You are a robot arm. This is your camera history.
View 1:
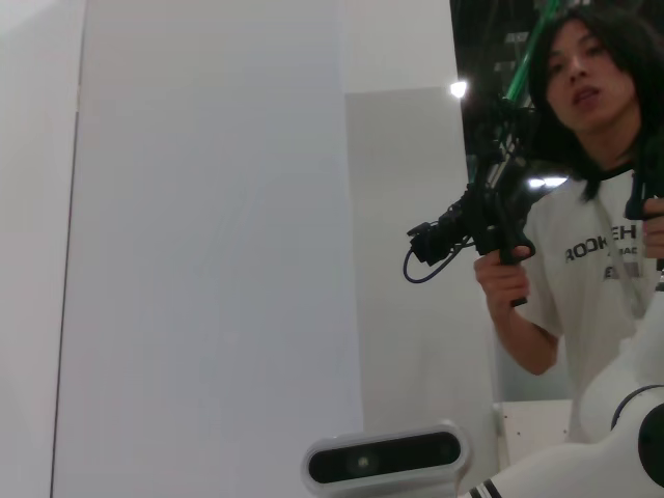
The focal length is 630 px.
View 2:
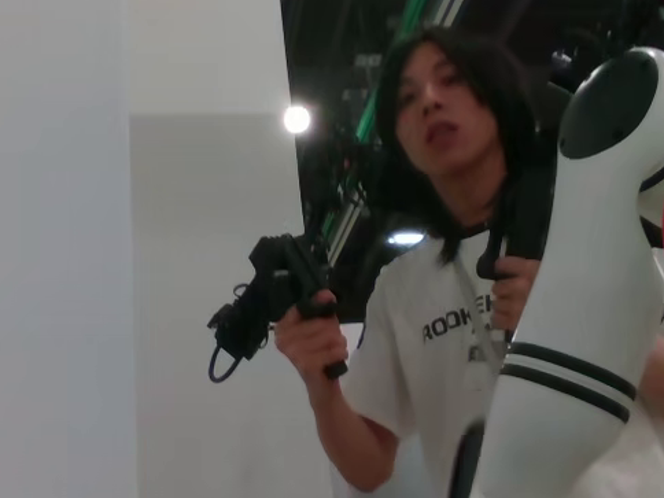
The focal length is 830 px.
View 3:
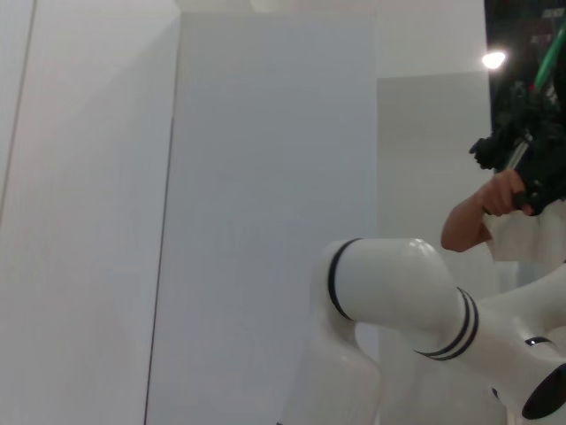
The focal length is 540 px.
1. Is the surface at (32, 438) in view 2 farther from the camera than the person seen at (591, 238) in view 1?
no
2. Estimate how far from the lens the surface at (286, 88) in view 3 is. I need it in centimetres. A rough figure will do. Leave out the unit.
106
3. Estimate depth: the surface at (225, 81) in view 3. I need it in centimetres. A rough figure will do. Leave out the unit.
108
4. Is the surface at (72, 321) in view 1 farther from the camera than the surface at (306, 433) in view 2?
no
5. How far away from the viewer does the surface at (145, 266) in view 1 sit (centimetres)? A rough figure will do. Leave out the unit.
88
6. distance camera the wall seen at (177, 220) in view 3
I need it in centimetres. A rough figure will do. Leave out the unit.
101
